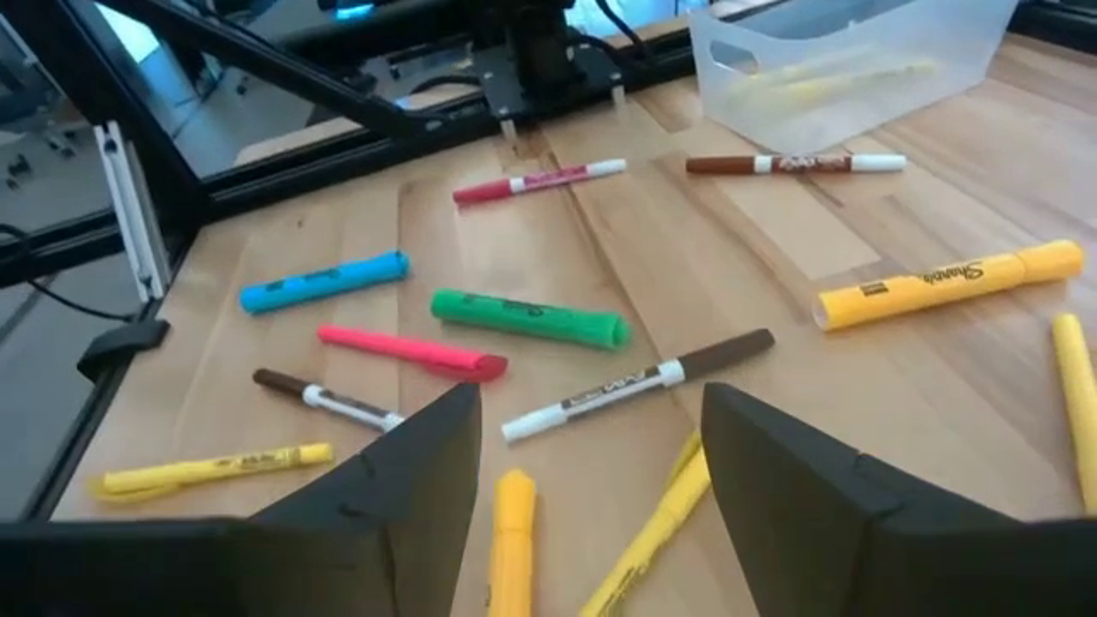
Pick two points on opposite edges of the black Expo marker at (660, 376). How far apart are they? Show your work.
Actual size ≈ 13.6 cm
Opposite edges: (502, 432), (772, 337)
Size in the image = √((772 − 502)² + (432 − 337)²) = 286 px
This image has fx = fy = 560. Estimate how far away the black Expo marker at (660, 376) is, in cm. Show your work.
Depth = focal length × actual size / size in the image = 560 × 13.6 / 286 = 26.6 cm
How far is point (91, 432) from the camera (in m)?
0.335
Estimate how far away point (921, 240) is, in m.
0.301
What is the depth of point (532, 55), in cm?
49.5
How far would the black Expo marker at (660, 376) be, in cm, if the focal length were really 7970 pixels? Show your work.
Depth = focal length × actual size / size in the image = 7970 × 13.6 / 286 = 379.0 cm
